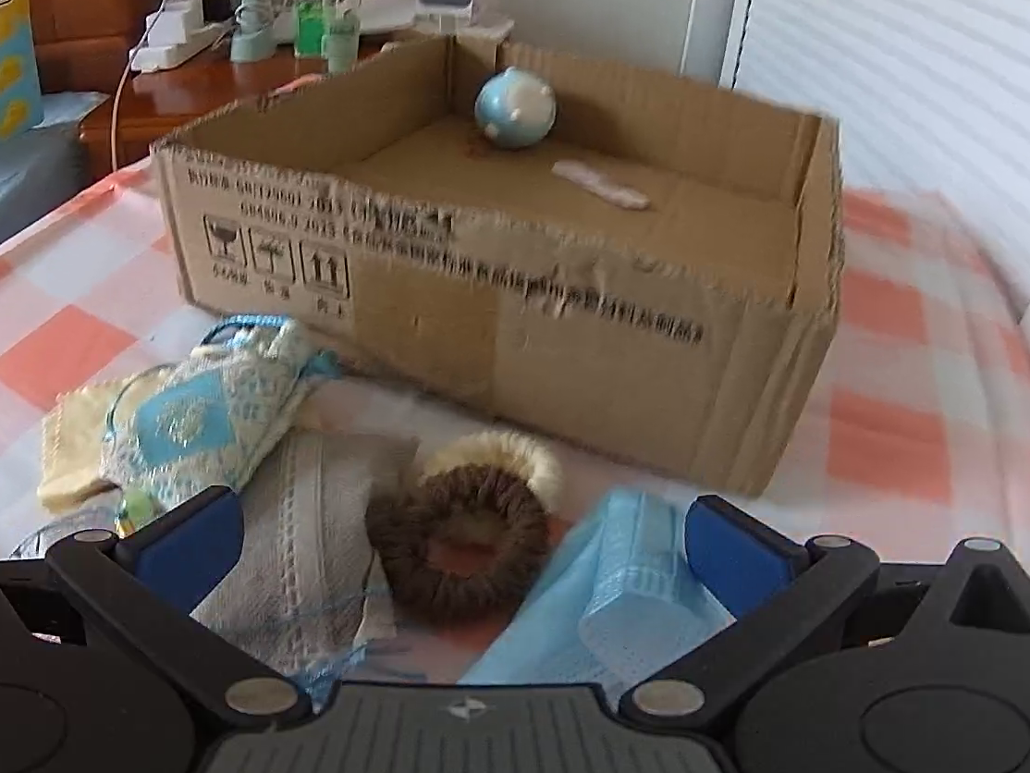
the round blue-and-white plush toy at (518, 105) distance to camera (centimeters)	38
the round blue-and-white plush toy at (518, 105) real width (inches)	2
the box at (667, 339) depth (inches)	7
